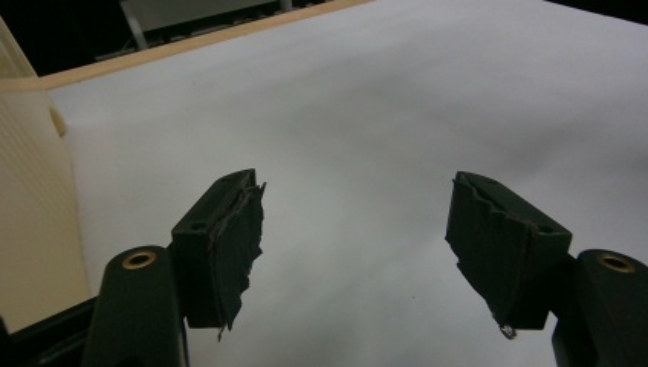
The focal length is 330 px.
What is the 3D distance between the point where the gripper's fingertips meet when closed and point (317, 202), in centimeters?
11.4

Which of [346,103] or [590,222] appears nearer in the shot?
[590,222]

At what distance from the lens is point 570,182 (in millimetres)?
231

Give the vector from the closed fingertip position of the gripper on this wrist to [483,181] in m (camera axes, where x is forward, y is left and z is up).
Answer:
(-0.023, -0.034, 0.008)

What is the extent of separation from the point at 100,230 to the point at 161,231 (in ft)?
0.138

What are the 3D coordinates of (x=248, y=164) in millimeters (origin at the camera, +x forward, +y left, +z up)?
(257, 59, 15)

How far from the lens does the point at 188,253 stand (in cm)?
7.0

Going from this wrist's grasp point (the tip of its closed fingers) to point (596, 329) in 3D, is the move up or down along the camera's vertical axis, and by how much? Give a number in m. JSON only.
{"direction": "down", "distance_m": 0.017}

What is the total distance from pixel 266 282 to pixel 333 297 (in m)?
0.039

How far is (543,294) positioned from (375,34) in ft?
1.362

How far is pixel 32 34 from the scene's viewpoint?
1331mm

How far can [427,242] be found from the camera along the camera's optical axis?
20.1cm

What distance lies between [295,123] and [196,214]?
0.743ft

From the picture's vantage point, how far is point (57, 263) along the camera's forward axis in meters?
0.164

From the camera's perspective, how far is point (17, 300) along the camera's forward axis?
122mm

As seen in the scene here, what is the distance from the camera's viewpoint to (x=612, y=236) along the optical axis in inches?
7.82

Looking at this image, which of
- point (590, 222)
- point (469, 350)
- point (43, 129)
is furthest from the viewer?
point (43, 129)

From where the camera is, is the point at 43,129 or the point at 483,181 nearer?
the point at 483,181

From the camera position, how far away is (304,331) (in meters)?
0.167

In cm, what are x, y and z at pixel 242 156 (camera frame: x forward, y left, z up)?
(26.4, 6.5, 2.2)

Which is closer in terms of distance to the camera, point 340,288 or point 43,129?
point 340,288

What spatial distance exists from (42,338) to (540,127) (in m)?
0.326

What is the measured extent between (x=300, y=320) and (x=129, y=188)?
16.4 centimetres

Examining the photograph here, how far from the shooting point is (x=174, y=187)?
0.243m

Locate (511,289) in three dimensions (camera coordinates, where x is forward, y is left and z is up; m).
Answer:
(0.074, -0.042, -0.024)

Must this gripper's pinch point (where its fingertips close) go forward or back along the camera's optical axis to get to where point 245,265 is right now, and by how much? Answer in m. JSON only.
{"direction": "back", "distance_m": 0.027}

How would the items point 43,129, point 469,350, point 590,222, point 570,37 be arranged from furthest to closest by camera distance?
point 570,37
point 43,129
point 590,222
point 469,350
